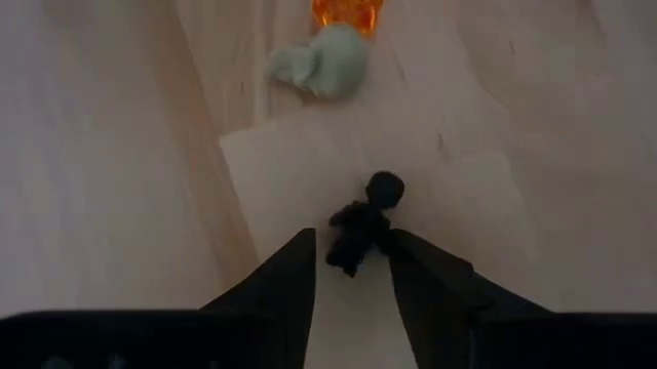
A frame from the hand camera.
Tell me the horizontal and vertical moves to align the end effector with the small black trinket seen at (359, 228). Move 1 millimetre left and 6 millimetres up.
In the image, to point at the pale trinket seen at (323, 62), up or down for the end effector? Up, in its own frame.
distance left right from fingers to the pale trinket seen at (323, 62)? Approximately 12 millimetres left.
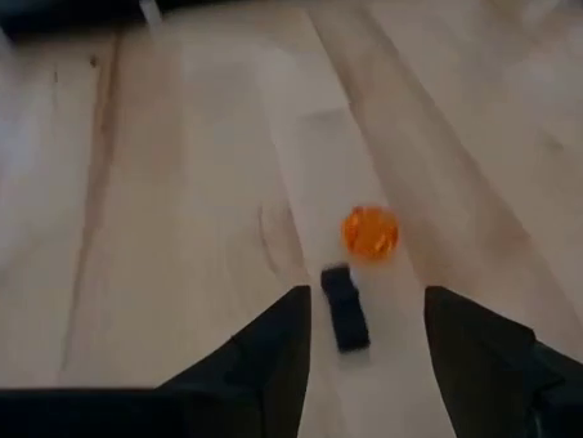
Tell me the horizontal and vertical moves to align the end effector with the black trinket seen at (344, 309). Move 9 millimetres left and 21 millimetres down.
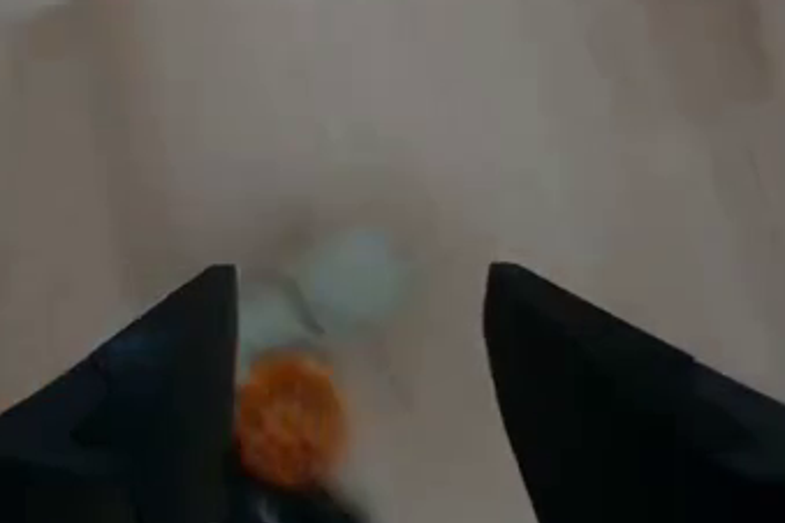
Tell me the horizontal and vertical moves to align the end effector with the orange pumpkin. Move 10 millimetres left and 43 millimetres down.
